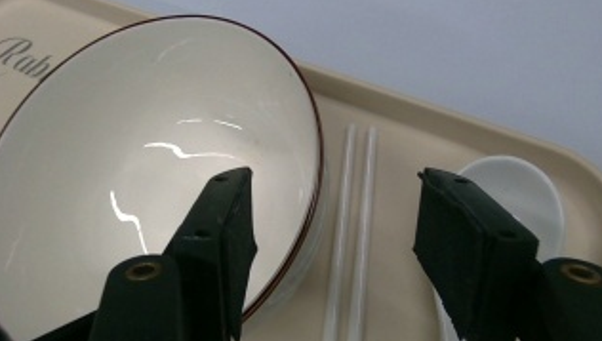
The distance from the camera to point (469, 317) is 8 centimetres.
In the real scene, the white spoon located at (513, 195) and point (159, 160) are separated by 14 centimetres, point to point.
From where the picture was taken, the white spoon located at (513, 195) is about 14 centimetres away.
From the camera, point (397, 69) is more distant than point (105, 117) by 3 centimetres.
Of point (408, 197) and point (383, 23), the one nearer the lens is point (408, 197).
